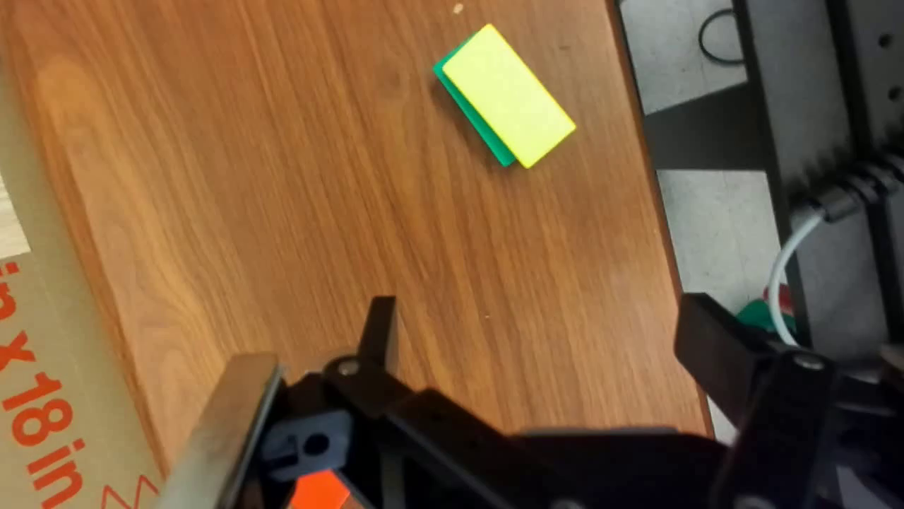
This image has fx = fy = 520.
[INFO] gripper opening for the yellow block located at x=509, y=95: 3 centimeters
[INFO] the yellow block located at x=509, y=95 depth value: 23 centimeters
